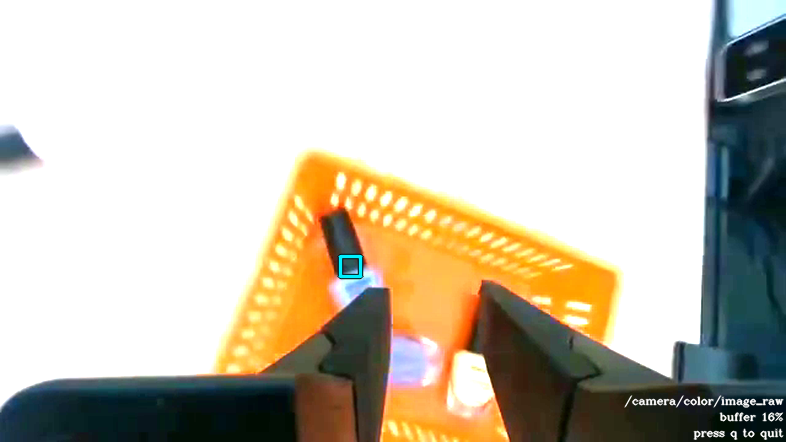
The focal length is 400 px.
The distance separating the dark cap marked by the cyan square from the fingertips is 82 millimetres.
